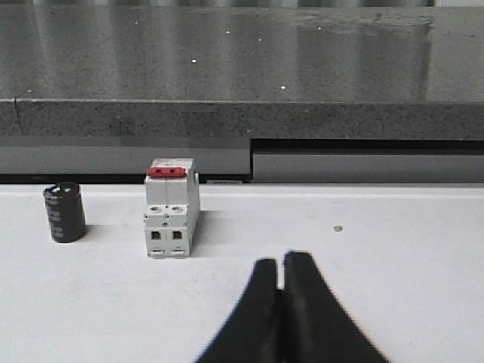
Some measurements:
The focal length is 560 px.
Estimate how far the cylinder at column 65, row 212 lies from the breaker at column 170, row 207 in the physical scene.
95mm
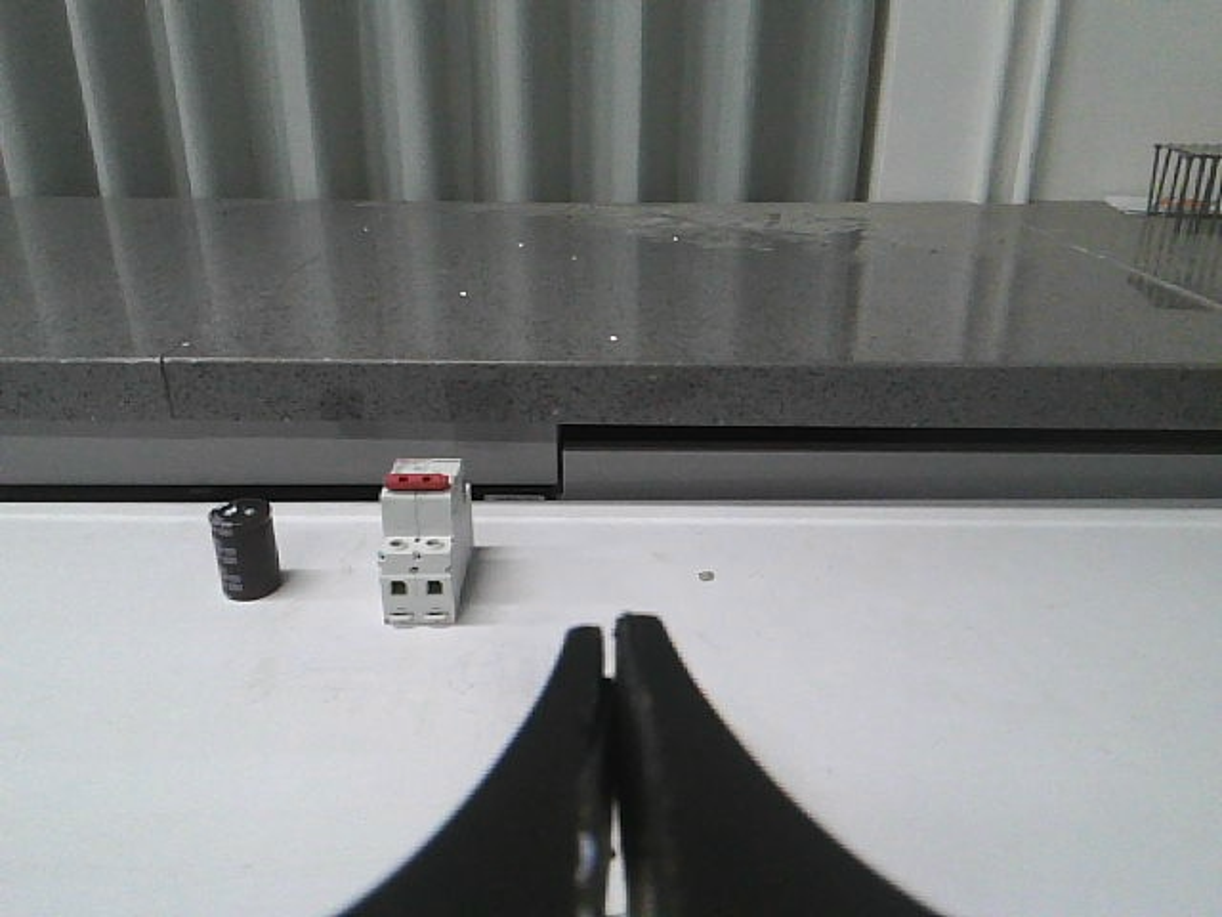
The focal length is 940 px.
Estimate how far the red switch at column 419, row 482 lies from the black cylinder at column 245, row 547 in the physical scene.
99mm
